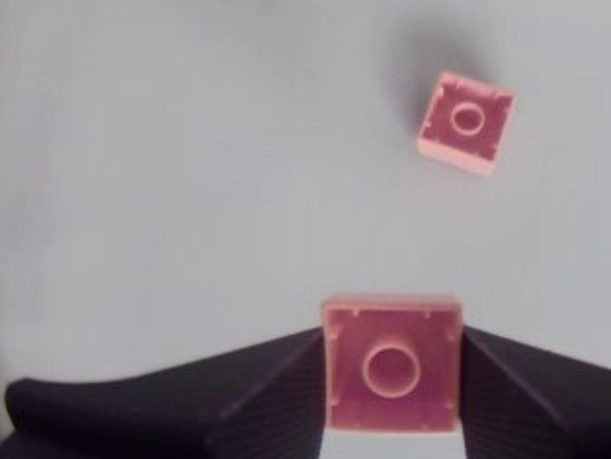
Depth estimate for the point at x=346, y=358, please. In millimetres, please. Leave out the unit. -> 96
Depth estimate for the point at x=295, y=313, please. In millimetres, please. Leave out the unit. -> 191
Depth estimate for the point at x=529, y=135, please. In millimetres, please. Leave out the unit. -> 171
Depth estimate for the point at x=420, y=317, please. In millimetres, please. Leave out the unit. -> 92
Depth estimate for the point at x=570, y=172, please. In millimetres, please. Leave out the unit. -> 164
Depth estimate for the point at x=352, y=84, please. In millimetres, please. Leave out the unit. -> 196
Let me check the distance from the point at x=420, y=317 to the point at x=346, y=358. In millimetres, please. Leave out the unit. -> 19
